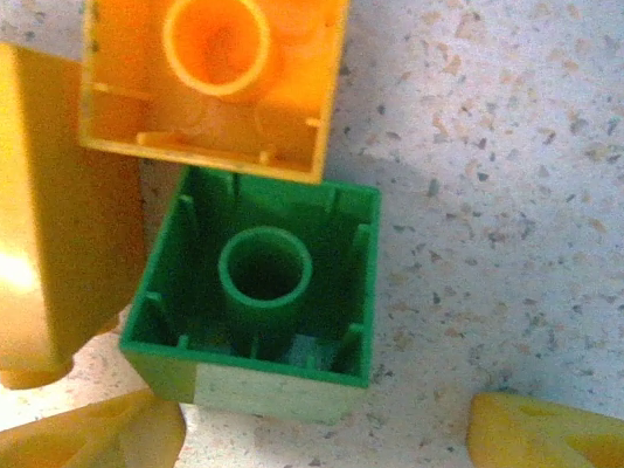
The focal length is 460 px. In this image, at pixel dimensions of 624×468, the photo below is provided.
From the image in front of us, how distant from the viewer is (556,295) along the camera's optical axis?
86 millimetres

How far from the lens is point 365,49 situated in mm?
77

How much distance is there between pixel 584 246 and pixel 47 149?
3.46 inches

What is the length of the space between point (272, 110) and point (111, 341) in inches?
2.13

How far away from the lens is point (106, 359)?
0.090m

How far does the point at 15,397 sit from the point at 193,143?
64 millimetres

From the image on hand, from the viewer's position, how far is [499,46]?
0.076 meters

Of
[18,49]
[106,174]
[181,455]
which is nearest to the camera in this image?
[18,49]

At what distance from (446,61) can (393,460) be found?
0.256ft

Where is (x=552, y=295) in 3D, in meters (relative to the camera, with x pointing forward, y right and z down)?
(0.086, 0.045, 0.012)

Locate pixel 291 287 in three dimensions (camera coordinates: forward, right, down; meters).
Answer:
(0.079, -0.004, 0.009)

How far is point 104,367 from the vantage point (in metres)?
0.090

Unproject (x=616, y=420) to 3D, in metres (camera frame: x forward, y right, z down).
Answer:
(0.073, 0.049, 0.030)

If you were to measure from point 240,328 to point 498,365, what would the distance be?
0.171ft

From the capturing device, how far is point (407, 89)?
78 mm

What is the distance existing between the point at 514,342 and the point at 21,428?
0.288 feet

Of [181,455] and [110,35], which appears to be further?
[181,455]

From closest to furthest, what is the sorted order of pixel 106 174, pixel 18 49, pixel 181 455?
pixel 18 49
pixel 106 174
pixel 181 455

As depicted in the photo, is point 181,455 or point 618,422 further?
point 181,455

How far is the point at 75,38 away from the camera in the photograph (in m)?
0.077

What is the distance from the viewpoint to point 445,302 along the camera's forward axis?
86 mm

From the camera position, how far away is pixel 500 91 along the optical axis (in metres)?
0.078
